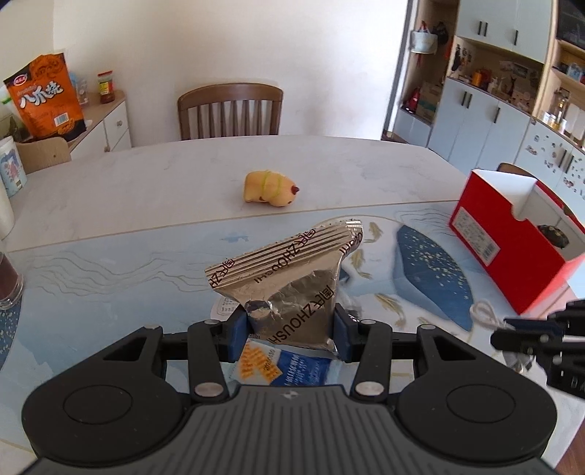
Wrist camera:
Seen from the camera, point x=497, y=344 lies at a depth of 15 centimetres.
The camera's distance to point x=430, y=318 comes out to 27 centimetres.
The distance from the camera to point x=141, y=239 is 32 centimetres.
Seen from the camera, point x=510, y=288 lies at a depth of 29 centimetres.
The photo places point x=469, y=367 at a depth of 6 centimetres.
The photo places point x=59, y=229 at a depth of 31 centimetres.
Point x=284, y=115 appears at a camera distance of 120 centimetres.
